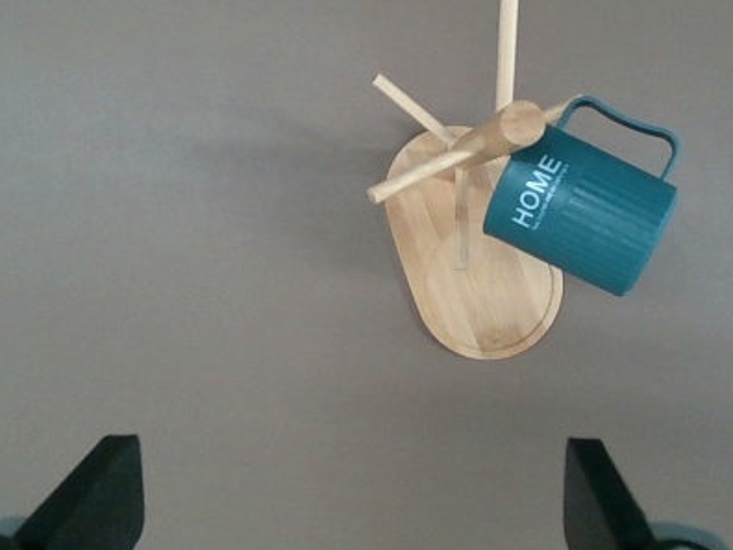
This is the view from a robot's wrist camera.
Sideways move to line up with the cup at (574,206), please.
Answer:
right: 4 in
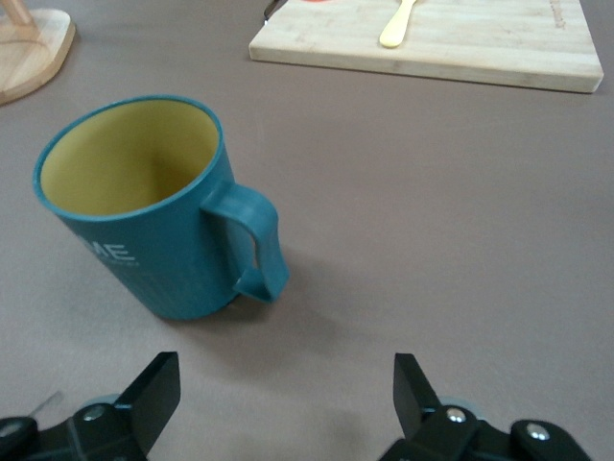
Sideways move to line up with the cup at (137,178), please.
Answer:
left: 4 in
